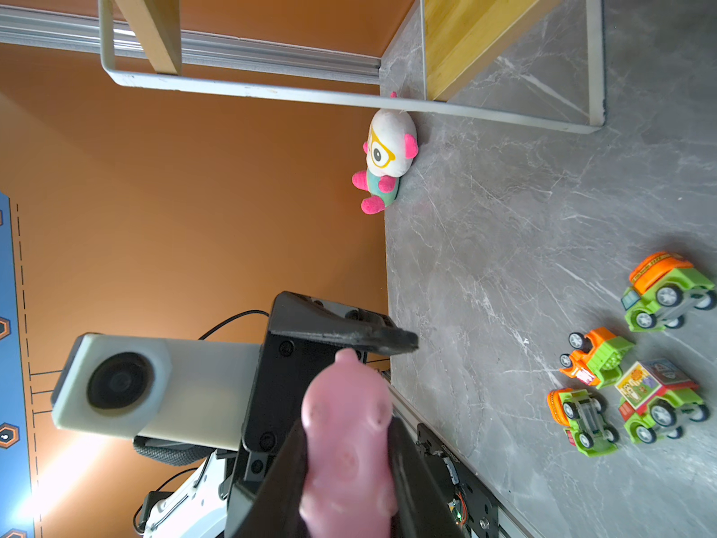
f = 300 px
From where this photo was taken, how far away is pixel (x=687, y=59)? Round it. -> I'd estimate 21 centimetres.
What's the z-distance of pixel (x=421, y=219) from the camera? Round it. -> Approximately 56 centimetres.
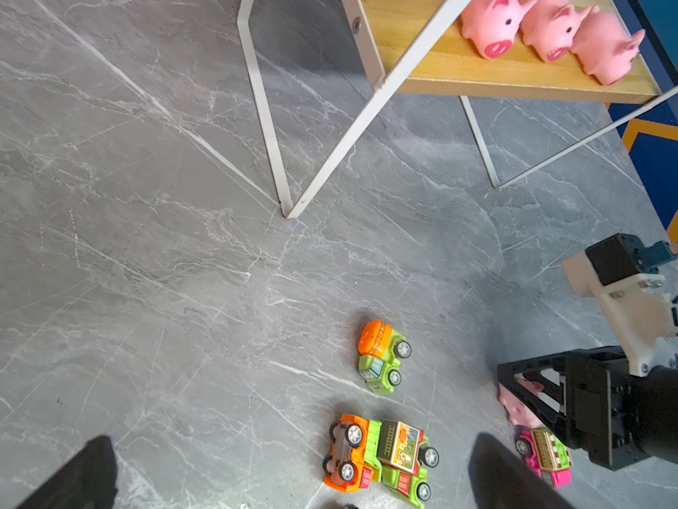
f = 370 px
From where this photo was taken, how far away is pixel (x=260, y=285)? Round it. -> I'd estimate 30 centimetres.
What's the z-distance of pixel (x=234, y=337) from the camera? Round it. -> Approximately 28 centimetres.
